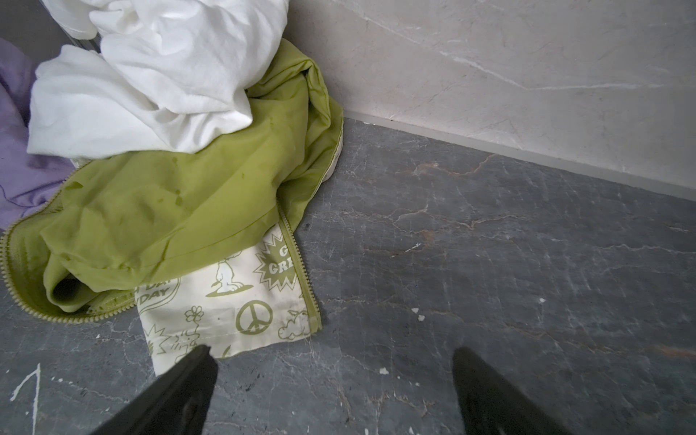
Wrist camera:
For alignment with the lavender cloth located at x=49, y=169, what lateral step should the arm take (centimetres)? No need to be exact. Use signs: + is right. -29
